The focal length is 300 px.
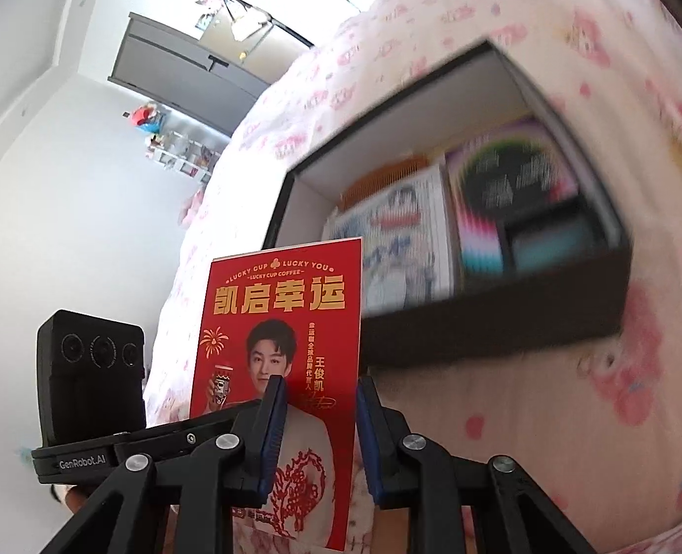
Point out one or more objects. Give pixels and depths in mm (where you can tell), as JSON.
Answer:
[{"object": "dark colourful card", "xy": [511, 176], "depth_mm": 204}, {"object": "white wall", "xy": [51, 189]}, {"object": "black box", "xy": [496, 322]}, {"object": "white patterned packet", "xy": [403, 244], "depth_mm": 265}]

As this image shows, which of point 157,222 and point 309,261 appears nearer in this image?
point 309,261

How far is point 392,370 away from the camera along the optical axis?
25.9 cm

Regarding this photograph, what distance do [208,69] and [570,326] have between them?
2998 millimetres

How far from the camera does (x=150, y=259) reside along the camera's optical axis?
2134 millimetres

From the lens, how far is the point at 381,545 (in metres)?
0.174

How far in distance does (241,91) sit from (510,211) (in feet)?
9.438

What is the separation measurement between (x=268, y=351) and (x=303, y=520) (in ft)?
0.263

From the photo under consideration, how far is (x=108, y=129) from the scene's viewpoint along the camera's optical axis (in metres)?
1.979

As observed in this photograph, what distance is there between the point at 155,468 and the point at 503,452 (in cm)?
21.0

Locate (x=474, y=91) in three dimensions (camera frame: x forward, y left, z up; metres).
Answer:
(0.237, -0.133, 0.184)

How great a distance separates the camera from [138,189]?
2.141 metres

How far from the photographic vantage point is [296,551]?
217mm

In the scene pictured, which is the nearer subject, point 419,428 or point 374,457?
point 374,457

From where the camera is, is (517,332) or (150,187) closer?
(517,332)

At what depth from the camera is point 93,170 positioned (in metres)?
1.876

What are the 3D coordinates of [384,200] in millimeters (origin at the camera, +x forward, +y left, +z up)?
(309, -46, 80)

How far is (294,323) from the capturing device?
0.129 meters
